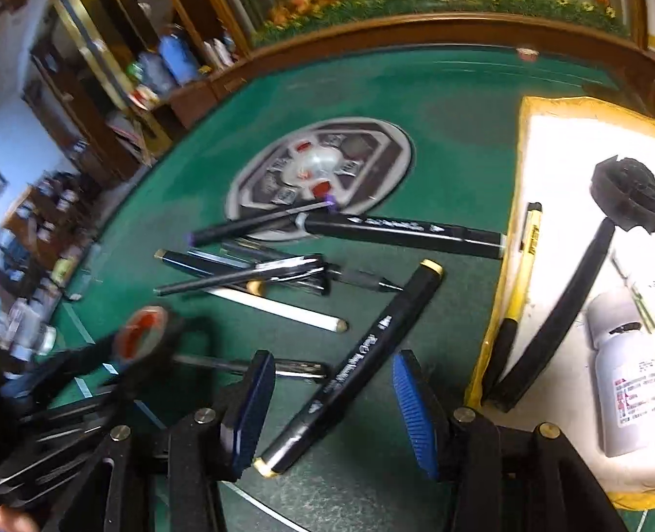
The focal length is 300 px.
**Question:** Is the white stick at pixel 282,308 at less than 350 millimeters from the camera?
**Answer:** Yes

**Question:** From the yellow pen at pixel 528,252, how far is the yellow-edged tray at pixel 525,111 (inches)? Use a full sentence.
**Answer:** From the yellow pen at pixel 528,252 to the yellow-edged tray at pixel 525,111 it is 6.2 inches.

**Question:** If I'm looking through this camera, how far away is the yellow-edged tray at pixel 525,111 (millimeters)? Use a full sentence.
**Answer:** Along the camera's viewing axis, the yellow-edged tray at pixel 525,111 is 201 millimeters out.

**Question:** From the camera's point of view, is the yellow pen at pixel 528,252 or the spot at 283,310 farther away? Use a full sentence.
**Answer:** Out of the spot at 283,310 and the yellow pen at pixel 528,252, the one further from the camera is the spot at 283,310.

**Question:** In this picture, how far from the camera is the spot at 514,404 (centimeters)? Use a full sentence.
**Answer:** The distance from the camera to the spot at 514,404 is 10.6 centimeters.

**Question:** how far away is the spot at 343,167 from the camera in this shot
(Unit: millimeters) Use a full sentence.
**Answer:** In this image, the depth of the spot at 343,167 is roughly 262 millimeters.

